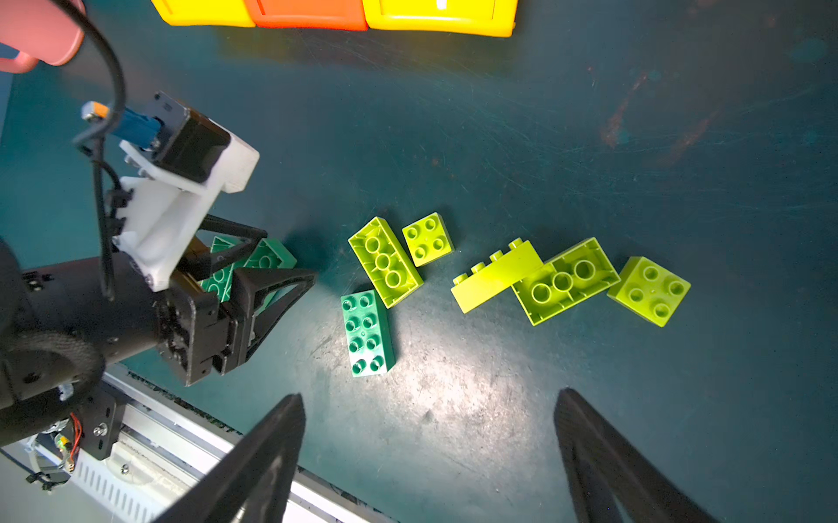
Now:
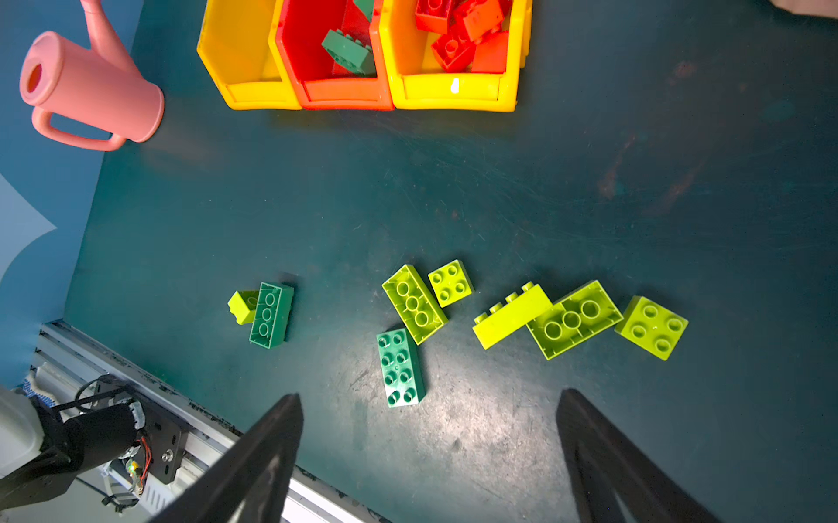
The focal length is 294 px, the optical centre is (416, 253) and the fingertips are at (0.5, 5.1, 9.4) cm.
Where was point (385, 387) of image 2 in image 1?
[350, 355]
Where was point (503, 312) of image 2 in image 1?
[487, 272]
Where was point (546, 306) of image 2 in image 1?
[535, 265]
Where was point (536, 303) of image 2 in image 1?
[524, 262]
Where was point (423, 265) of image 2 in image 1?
[397, 218]
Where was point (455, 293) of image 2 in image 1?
[432, 250]
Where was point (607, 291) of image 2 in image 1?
[604, 250]
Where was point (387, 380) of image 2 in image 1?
[352, 347]
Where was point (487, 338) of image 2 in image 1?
[467, 301]
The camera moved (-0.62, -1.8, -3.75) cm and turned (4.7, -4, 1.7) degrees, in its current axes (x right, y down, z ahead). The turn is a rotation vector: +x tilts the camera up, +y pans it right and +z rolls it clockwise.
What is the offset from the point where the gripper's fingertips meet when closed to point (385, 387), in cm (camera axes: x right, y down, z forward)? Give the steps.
In image 1: (350, 355)
Lens distortion: small
Without the rotation = (350, 355) rotated by (-4.7, 4, -1.7) degrees = (373, 383)
Parallax in x = 373 − 385 = -12 px
Pixels from centre = 373 − 416 = -43 px
Depth = (focal length × move right − pixels from centre × move ahead) ÷ parallax = (294 × (-0.62) − (-43) × (-3.75)) ÷ (-12) = (-182.28 − 161.25) ÷ (-12) = -343.53 ÷ (-12) = 28.6 cm
Right of the camera ≈ -3.0 cm
Down from the camera ≈ 12.3 cm
Offset = (right, down, depth) − fingertips = (-3.0, 12.3, 28.6) − (0.5, 5.1, 9.4) = (-3.5, 7.2, 19.2) cm
Between the fingers? no
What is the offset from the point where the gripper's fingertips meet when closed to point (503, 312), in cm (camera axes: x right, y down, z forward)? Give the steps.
In image 1: (487, 272)
Lens distortion: small, but non-square pixels can throw off triangulation
Estimated depth ≈ 24.2 cm
Right of the camera ≈ 7.2 cm
Down from the camera ≈ 4.6 cm
Offset = (right, down, depth) − fingertips = (7.2, 4.6, 24.2) − (0.5, 5.1, 9.4) = (6.7, -0.5, 14.8) cm
Between the fingers? no
